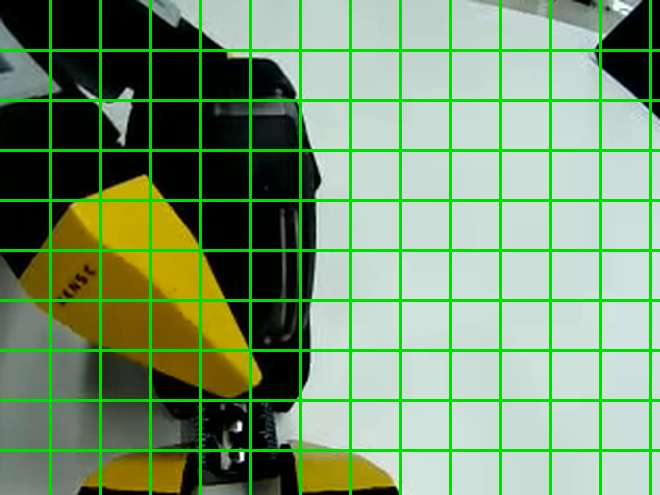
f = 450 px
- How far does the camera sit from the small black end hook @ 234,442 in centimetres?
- 11.4 cm.
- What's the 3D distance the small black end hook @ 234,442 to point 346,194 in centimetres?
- 12.3 cm.
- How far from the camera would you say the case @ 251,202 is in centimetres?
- 9.1 cm.
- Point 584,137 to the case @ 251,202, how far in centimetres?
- 28.9 cm.
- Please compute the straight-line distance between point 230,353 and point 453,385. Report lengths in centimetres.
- 9.4 cm.
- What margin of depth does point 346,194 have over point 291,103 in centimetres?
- 10.0 cm.
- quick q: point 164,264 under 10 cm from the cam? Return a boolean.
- True
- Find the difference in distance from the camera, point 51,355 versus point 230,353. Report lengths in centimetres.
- 4.4 cm.
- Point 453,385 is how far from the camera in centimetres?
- 14.9 cm.
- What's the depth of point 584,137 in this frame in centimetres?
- 28.4 cm.
